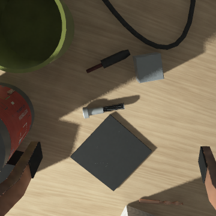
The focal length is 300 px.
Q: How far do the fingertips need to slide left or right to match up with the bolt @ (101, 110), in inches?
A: left 1.3 in
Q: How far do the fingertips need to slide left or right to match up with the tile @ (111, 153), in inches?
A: left 0.9 in
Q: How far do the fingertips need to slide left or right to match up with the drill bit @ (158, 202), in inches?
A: right 1.3 in
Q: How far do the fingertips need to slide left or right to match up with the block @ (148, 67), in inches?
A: right 0.7 in
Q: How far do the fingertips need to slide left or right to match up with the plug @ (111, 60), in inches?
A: left 0.8 in
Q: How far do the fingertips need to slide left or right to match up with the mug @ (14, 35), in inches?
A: left 4.6 in
